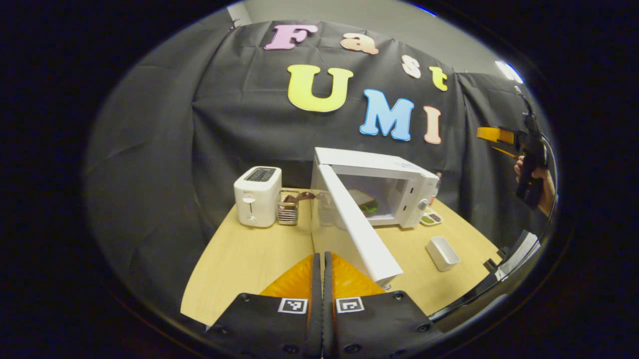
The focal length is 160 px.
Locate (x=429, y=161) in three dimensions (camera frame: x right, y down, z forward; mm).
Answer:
(774, -168, 934)

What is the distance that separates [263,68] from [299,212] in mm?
849

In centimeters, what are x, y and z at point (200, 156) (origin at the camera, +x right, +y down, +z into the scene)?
(-63.9, -15.4, 67.0)

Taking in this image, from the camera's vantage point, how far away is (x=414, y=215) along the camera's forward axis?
1.801 ft

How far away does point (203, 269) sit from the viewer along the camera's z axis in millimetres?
278

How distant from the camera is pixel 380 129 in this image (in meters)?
0.828

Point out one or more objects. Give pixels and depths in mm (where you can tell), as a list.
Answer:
- white toaster (257,197): 472 mm
- wooden table (250,259): 368 mm
- sandwich (369,202): 609 mm
- white microwave (400,175): 488 mm
- small wire rack (288,210)
- white rectangular dish (443,252)

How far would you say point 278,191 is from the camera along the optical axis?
23.88 inches

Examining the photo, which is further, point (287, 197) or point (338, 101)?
point (338, 101)

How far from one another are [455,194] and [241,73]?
1784 mm

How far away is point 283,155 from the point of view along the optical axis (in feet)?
2.534

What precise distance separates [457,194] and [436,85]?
1046 millimetres

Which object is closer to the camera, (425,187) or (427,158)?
(425,187)

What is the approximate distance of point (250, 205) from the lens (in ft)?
1.554

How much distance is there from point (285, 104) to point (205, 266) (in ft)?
2.645

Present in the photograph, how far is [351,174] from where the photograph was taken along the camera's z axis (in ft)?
1.536

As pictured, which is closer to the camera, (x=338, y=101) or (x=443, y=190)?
(x=338, y=101)

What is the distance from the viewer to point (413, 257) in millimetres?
418
